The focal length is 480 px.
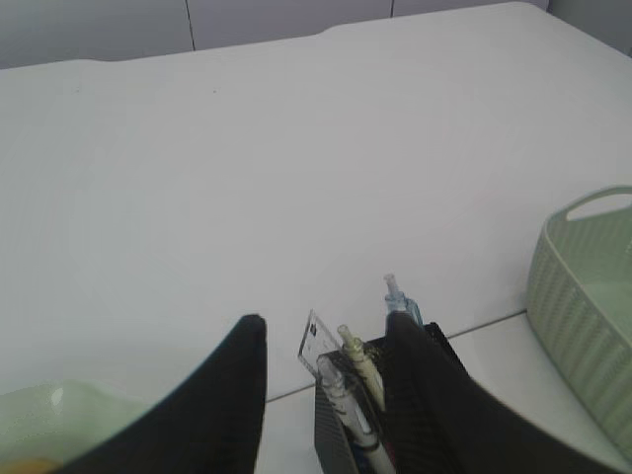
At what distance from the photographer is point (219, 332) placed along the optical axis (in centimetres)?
38.4

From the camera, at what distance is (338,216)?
1.581 feet

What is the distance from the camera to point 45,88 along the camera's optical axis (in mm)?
655

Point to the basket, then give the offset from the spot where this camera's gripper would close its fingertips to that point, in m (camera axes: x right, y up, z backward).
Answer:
(583, 297), offset (0.166, -0.017, -0.189)

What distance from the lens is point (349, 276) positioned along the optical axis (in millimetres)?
426

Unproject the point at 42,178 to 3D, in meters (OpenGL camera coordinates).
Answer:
(-0.289, 0.045, -0.518)

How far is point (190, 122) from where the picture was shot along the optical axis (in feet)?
1.97

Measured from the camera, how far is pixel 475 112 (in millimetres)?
631

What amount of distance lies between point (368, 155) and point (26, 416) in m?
0.40

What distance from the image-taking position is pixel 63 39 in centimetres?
79.4

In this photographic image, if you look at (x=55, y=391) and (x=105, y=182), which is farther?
(x=105, y=182)

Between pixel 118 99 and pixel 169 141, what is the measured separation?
0.13m

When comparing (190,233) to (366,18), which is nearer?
(190,233)

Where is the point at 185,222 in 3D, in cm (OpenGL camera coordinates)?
(-12.8, -0.2, -47.3)

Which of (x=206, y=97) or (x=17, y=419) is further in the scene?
(x=206, y=97)

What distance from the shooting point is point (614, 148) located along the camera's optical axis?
575 mm

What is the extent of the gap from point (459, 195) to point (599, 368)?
0.772 feet

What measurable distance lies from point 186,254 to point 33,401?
17.7cm
